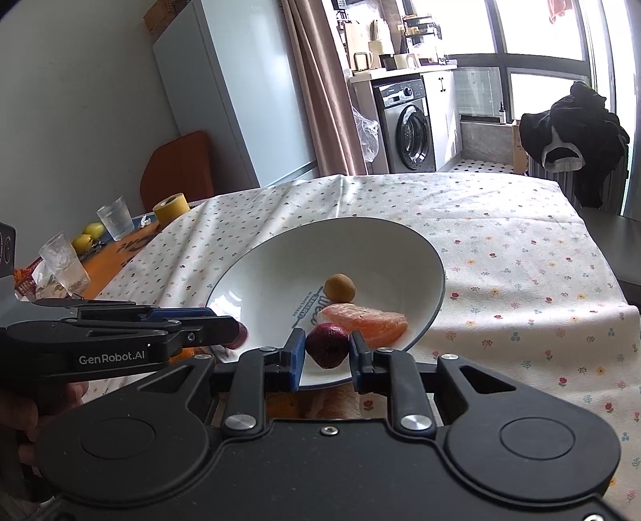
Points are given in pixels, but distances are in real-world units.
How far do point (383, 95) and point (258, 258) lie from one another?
1542 mm

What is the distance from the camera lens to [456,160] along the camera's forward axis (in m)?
2.416

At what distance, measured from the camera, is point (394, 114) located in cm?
157.0

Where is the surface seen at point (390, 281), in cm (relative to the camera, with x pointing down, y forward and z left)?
(1.5, 26.6, -5.5)

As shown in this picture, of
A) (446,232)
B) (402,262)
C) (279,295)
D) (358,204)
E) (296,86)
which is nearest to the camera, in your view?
(402,262)

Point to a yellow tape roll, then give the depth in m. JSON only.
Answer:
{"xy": [172, 207], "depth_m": 0.575}

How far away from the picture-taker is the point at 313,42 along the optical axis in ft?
3.319

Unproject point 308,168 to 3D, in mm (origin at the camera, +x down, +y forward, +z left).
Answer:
(-419, 1263, 88)

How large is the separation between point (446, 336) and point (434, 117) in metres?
2.199

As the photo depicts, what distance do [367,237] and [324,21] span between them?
4.073 ft

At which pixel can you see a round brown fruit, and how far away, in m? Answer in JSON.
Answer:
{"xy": [339, 288], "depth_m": 0.255}

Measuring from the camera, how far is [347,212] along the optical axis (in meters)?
0.422

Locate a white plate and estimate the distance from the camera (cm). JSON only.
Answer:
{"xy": [255, 280], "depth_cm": 30.3}

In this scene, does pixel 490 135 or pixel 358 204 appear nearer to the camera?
pixel 358 204

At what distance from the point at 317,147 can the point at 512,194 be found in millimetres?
1019

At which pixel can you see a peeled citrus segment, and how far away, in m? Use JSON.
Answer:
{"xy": [367, 321], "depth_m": 0.210}

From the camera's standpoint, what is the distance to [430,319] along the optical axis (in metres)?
0.183

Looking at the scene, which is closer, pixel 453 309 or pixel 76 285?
pixel 453 309

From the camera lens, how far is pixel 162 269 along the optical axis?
1.391 feet

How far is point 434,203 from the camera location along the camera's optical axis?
38.8 cm

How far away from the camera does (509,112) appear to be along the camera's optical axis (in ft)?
6.663
